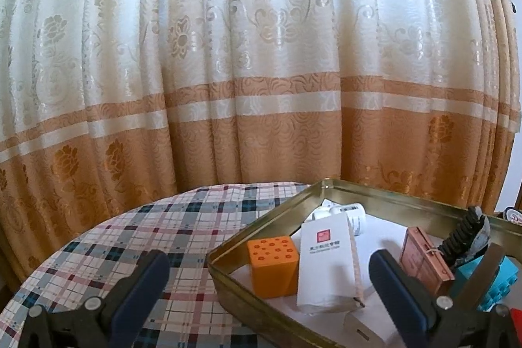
is the copper case at (420, 259) left or right of the orange box at (274, 259) in this picture? Answer: Right.
Does the orange box at (274, 259) measure less than 0.6 inches in width? (Y/N) Answer: N.
